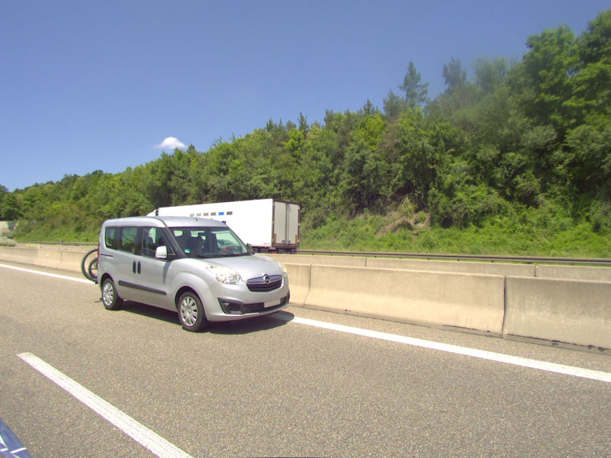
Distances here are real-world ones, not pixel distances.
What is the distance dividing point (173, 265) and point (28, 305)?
4.60m

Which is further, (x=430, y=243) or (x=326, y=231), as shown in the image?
(x=326, y=231)

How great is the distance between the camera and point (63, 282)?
12.2 m

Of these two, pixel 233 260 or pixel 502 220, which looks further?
pixel 502 220

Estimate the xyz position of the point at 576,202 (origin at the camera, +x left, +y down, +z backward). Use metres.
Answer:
(-20.04, -1.89, -29.09)

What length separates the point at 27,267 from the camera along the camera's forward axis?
18255 mm

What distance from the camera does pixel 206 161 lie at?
204ft

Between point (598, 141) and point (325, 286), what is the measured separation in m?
28.4

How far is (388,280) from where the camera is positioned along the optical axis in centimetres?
656

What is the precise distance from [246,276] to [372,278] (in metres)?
2.25

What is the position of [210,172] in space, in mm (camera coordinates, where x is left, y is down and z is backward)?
(14640, -8459, -58113)

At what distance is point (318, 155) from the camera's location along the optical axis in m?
45.3

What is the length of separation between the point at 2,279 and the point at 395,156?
119ft

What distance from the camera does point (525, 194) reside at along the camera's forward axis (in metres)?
31.9

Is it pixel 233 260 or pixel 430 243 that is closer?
pixel 233 260

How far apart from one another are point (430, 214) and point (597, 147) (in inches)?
511

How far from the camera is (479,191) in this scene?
32.5 meters

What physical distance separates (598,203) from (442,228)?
10772mm

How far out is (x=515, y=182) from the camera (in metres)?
31.9

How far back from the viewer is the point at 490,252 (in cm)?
2698

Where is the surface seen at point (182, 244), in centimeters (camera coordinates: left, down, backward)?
(255, 31, -778)

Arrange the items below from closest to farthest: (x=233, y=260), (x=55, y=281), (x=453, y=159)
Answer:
(x=233, y=260)
(x=55, y=281)
(x=453, y=159)

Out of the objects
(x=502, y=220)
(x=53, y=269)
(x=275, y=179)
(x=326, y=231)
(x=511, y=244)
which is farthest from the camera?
(x=275, y=179)
